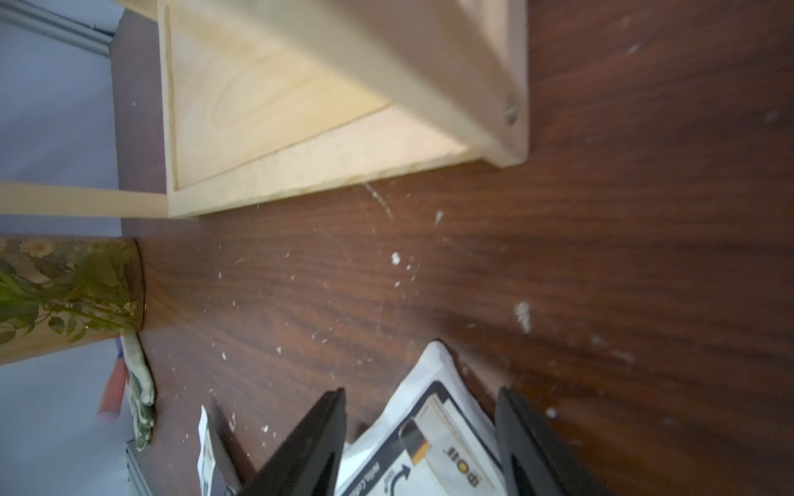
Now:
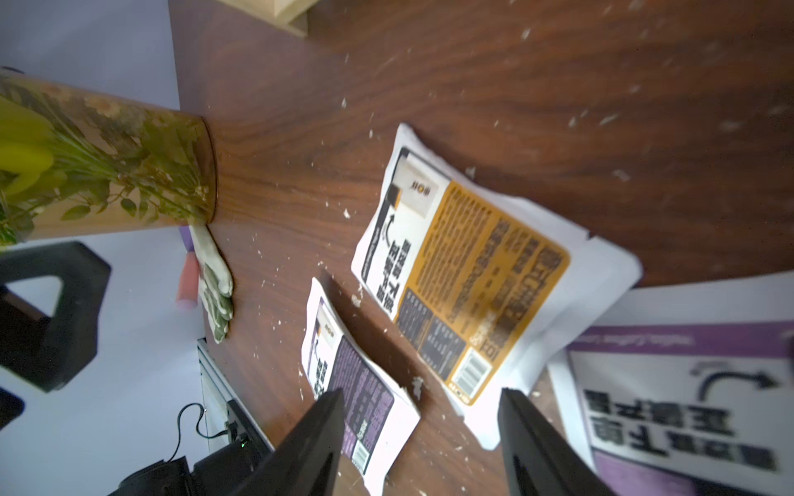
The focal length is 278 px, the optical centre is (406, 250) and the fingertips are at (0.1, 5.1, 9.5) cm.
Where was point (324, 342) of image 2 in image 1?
[207, 464]
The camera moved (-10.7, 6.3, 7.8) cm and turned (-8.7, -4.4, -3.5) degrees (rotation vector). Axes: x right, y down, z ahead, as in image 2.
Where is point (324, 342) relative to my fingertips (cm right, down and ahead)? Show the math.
In image 1: (207, 464)
Lens distortion: small
Corrected for the turn = (207, 464) rotated by (8.7, 4.4, 3.5) degrees = (244, 386)
Shift in x = 244 − 324 = -80 px
Pixels from centre = 244 − 406 = -162 px
Depth = (focal length × move right − pixels from centre × move ahead) ÷ shift = (278 × (-10.7) − (-162) × 7.8) ÷ (-80) = (-2974.6 − (-1263.6)) ÷ (-80) = -1711 ÷ (-80) = 21.4 cm
Right of the camera ≈ -6.4 cm
Down from the camera ≈ 6.6 cm
Offset = (right, down, depth) − fingertips = (-6.4, 6.6, 21.4) − (0.1, 5.1, 9.5) = (-6.5, 1.5, 11.9) cm
Is that point where the fingertips would close? no
